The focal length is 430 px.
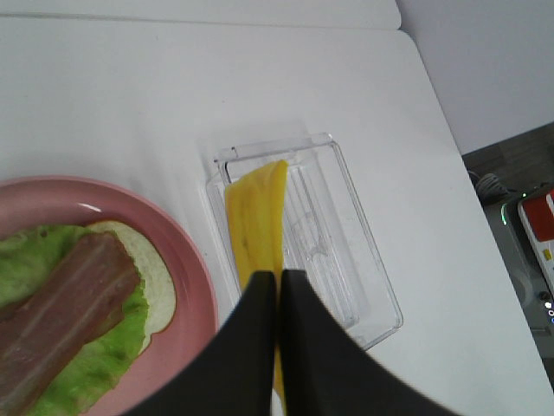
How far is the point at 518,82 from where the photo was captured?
0.554m

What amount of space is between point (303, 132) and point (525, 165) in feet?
7.142

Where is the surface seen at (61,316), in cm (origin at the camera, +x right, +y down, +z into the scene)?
(-13.1, 7.8, 26.4)

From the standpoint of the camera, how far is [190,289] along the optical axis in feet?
1.091

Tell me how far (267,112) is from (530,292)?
5.226ft

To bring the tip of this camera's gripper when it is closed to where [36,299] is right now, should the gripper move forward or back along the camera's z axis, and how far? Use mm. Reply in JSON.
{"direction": "forward", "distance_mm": 139}

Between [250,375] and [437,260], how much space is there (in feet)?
1.684

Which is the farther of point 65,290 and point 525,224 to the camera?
point 525,224

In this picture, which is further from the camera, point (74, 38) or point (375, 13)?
point (375, 13)

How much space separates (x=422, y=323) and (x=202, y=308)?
28.4 centimetres

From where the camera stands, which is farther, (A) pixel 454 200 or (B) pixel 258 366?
(A) pixel 454 200

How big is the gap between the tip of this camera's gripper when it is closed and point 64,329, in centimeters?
19.9

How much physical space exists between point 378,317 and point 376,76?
31.1 centimetres

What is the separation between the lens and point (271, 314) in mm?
95

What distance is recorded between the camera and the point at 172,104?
0.391 metres

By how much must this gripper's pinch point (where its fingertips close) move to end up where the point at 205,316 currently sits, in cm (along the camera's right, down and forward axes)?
(-5.3, 6.6, 20.6)

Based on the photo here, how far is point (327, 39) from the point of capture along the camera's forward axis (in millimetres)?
537

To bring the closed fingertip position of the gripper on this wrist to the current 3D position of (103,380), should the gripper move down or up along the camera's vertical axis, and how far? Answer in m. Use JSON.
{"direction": "down", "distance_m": 0.087}

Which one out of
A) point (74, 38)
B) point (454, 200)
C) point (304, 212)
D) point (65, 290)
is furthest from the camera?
point (454, 200)

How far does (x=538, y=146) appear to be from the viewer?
2.379 m

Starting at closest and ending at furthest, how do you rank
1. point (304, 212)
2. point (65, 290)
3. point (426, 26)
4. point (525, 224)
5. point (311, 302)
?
point (311, 302) → point (65, 290) → point (304, 212) → point (426, 26) → point (525, 224)

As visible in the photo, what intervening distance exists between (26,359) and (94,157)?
0.153 m

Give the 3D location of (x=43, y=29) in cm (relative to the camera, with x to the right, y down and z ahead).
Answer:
(-18.6, -12.8, 34.6)

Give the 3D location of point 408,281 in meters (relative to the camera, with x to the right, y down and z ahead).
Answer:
(0.154, 0.107, 0.497)

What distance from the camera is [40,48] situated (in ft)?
1.118

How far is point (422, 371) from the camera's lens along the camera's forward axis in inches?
18.52

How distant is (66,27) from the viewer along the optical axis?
35.7 centimetres
